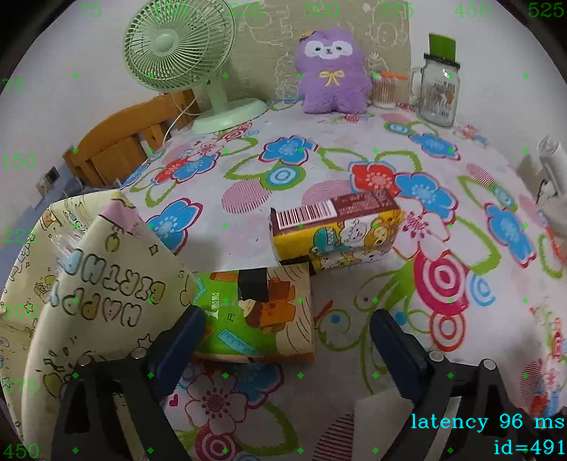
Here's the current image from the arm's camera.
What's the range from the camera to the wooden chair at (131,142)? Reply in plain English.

The range from the camera to the wooden chair at (131,142) is 57.4 cm.

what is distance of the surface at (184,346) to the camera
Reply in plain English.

The scene depth at the surface at (184,346) is 8.2 cm.

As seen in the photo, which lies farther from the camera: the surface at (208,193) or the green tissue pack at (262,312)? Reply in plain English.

Depth comparison of the surface at (208,193) and the green tissue pack at (262,312): the farther is the surface at (208,193).

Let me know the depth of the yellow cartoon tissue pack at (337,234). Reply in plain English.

From the viewpoint of this photo, the yellow cartoon tissue pack at (337,234) is 11.2 cm away.

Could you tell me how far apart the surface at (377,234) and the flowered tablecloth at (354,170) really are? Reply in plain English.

The direct distance between the surface at (377,234) and the flowered tablecloth at (354,170) works out to 12.4 cm.

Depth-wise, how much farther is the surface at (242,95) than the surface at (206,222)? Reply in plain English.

The depth of the surface at (242,95) exceeds that of the surface at (206,222) by 25.9 cm.

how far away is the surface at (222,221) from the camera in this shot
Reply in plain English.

The z-distance from the camera to the surface at (222,221) is 19.6 cm.

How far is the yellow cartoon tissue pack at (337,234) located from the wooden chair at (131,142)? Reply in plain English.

In the real scene, the yellow cartoon tissue pack at (337,234) and the wooden chair at (131,142) are separated by 83.4 cm, point to point.

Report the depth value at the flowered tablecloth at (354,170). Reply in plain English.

From the lens, the flowered tablecloth at (354,170) is about 21.4 cm away.

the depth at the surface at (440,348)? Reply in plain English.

The estimated depth of the surface at (440,348) from the camera is 9.9 cm.

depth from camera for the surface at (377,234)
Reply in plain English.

The surface at (377,234) has a depth from the camera of 11.8 cm.

